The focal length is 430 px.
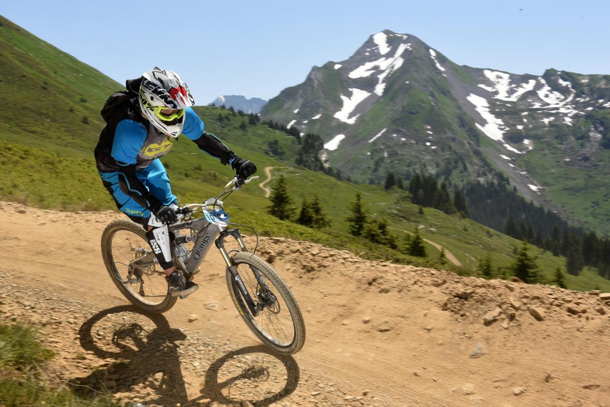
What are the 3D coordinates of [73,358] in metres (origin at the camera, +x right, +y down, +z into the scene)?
(-3.46, 2.32, 6.38)

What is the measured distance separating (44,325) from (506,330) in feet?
26.9

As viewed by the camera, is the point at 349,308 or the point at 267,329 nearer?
the point at 267,329

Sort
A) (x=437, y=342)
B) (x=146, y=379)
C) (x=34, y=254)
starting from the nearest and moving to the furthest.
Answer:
(x=146, y=379) < (x=437, y=342) < (x=34, y=254)

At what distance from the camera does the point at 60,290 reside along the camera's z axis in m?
8.46

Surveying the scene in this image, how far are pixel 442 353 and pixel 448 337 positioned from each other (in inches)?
19.4

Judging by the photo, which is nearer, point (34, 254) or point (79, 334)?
point (79, 334)

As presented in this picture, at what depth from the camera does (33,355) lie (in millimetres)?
5777

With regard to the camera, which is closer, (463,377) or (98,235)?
(463,377)

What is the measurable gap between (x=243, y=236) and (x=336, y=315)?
4913 mm

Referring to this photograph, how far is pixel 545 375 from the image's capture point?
696cm

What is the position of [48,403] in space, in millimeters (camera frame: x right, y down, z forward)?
(-2788, 2172, 4637)

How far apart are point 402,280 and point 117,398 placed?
21.4 feet

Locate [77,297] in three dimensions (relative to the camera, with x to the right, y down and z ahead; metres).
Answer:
(-4.43, 1.83, 8.31)

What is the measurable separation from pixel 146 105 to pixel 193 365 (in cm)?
405

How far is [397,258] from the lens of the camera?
12.8 metres

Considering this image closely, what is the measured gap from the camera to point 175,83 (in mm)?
6211

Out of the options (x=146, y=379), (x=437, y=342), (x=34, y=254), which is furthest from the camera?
(x=34, y=254)

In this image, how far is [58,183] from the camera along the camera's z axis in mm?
22625

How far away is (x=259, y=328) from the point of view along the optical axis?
7.14 m

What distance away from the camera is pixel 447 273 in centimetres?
1055

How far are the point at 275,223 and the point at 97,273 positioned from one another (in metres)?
13.6

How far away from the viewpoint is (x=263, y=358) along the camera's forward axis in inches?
276
